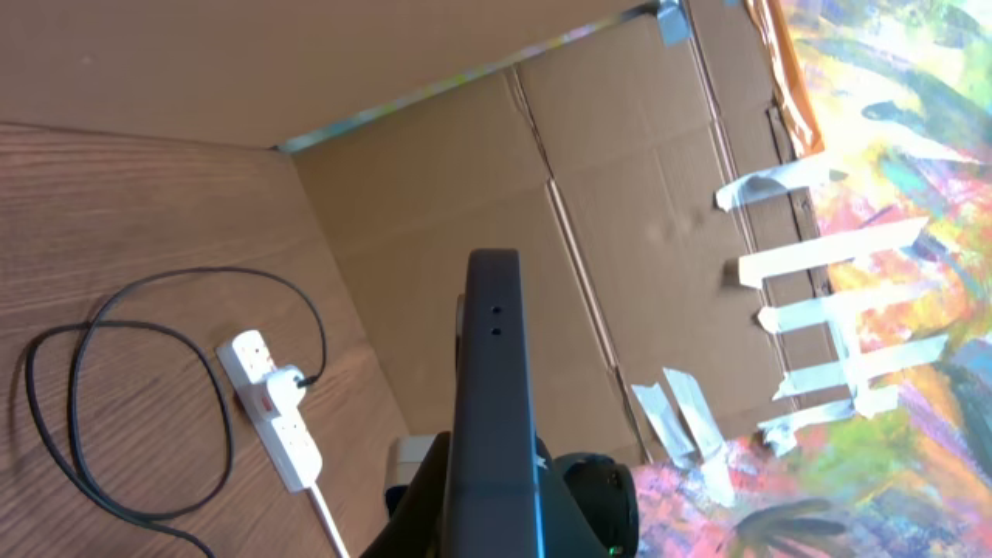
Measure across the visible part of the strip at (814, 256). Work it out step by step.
Actual size ≈ 32.7 cm
Edges: (740, 274), (919, 232)
Size in the image = √((919 − 740)² + (274 − 232)²) = 184 px
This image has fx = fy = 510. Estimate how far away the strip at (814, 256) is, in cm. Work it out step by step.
Distance from the camera = focal length × actual size ÷ size in the image = 510 × 32.7 ÷ 184 = 90.6 cm
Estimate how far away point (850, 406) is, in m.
0.957
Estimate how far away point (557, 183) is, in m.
0.915
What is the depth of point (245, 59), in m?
0.512
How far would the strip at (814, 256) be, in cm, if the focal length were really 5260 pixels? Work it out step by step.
Distance from the camera = focal length × actual size ÷ size in the image = 5260 × 32.7 ÷ 184 = 934.8 cm
